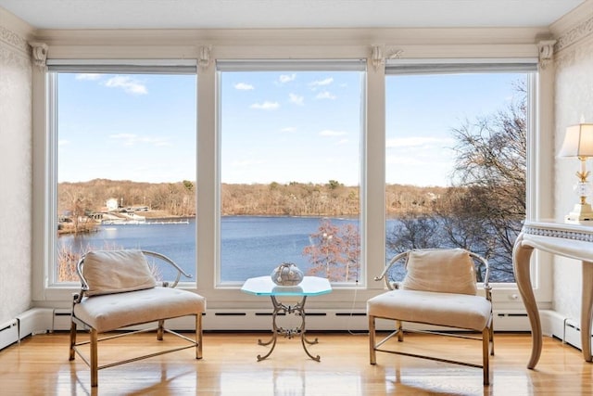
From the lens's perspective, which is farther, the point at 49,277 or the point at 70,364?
the point at 49,277

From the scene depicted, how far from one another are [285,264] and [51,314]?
2.18 metres

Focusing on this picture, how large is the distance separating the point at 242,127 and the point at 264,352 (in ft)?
6.41

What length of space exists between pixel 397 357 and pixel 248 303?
134 centimetres

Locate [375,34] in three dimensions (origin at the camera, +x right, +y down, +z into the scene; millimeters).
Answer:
(697, -1435, 3670)

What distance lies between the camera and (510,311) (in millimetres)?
3645

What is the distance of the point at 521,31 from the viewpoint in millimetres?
3645

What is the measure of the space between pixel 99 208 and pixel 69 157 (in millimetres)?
544

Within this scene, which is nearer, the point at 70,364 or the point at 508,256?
the point at 70,364

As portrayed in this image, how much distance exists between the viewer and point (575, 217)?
107 inches

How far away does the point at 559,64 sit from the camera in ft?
11.8

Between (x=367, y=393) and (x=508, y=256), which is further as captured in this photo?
(x=508, y=256)

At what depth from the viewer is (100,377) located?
2752 millimetres

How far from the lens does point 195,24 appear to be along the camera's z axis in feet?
11.7

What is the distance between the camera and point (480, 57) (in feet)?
12.0

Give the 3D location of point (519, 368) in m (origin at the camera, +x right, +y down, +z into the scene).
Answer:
(1.54, 1.18, 2.89)

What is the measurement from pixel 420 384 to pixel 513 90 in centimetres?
271

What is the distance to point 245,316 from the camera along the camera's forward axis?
3.66 meters

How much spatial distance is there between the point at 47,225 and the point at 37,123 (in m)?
0.91

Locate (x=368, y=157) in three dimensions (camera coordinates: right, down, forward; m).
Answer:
(0.64, -0.36, 3.70)

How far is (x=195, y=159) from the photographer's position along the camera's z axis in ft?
12.5
